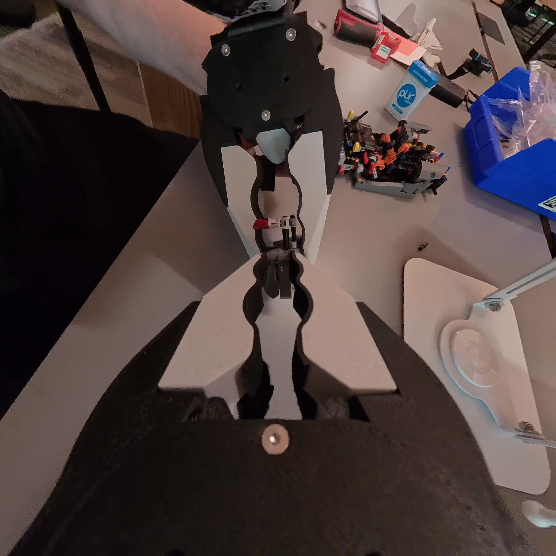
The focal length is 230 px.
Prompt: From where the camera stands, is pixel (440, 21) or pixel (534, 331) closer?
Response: Going with pixel (534, 331).

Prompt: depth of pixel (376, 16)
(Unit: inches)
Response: About 23.5 inches.

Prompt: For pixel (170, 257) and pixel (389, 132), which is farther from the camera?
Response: pixel (389, 132)

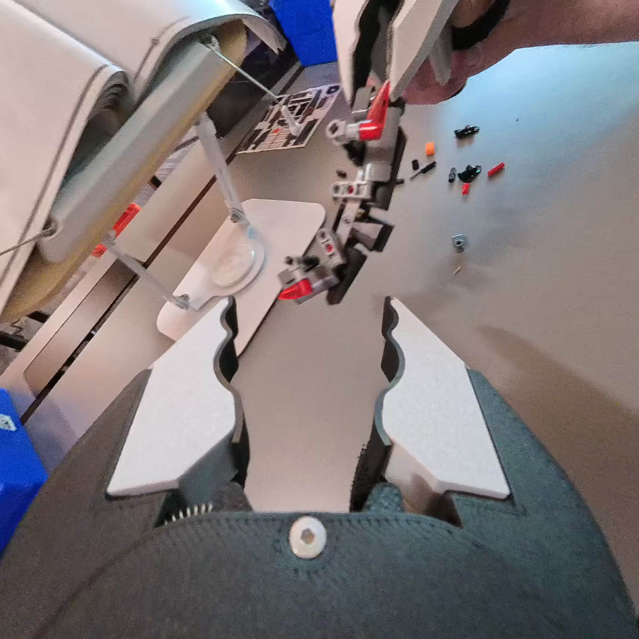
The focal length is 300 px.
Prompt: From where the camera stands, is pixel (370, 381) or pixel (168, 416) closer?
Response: Going with pixel (168, 416).

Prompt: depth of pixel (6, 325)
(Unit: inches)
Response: About 76.0 inches.

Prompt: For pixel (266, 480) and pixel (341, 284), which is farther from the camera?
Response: pixel (266, 480)

